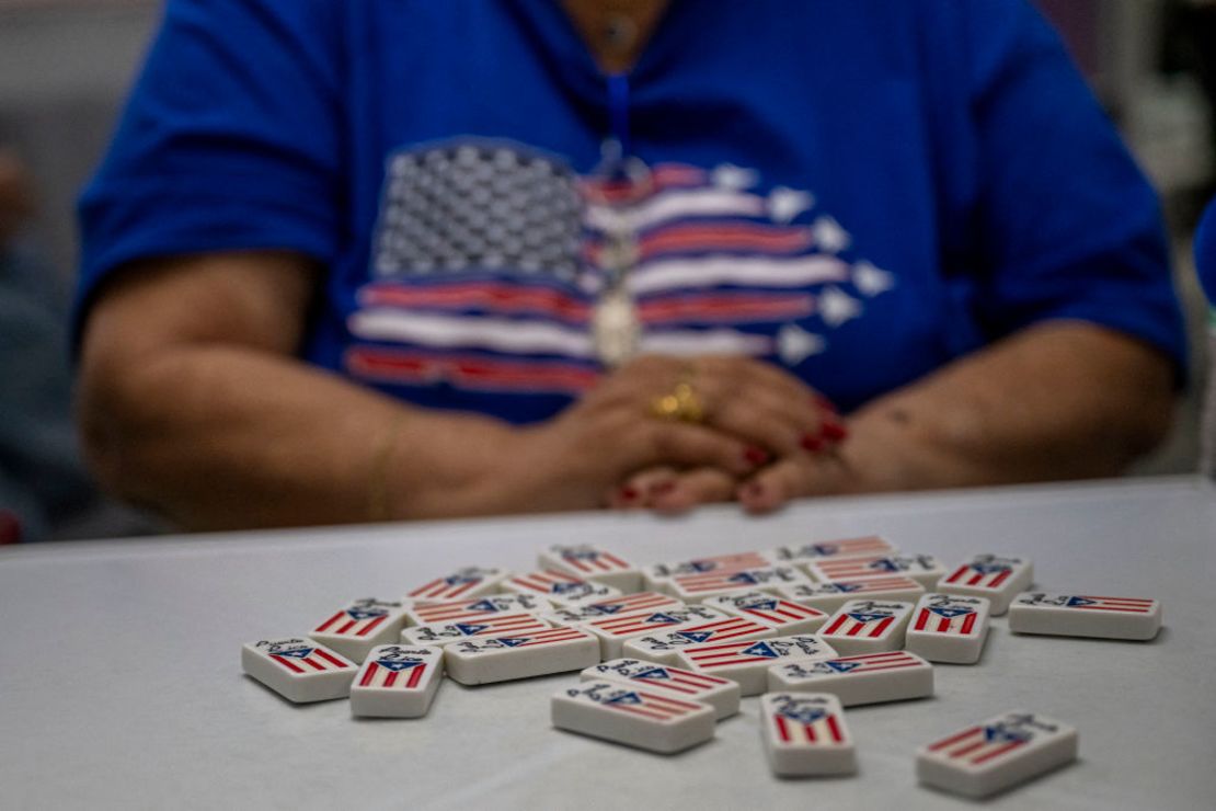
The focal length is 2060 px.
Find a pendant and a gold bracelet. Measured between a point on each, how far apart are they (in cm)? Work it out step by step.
Pendant: at (616, 327), depth: about 111.6 cm
Gold bracelet: at (382, 473), depth: about 104.6 cm
Gap across the image: about 14.2 cm
Depth gap = 111.6 - 104.6 = 7.0 cm
Straight-line distance = sqrt(gap across the image^2 + depth gap^2) = sqrt(14.2^2 + 7.0^2) = 15.8 cm
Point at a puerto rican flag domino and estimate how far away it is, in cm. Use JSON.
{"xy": [996, 754], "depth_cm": 64.5}
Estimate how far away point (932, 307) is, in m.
1.130
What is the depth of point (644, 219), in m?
1.130
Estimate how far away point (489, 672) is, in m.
0.718
